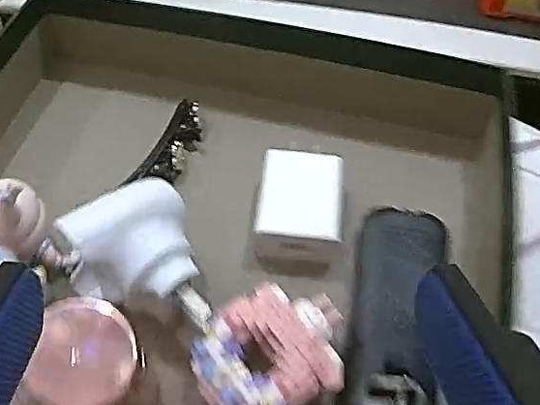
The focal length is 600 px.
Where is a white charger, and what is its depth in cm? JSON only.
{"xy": [298, 222], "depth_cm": 27.2}
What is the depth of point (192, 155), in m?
0.33
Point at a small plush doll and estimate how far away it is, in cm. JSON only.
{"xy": [8, 222], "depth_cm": 25.1}
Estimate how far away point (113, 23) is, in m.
0.35
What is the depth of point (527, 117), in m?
0.92
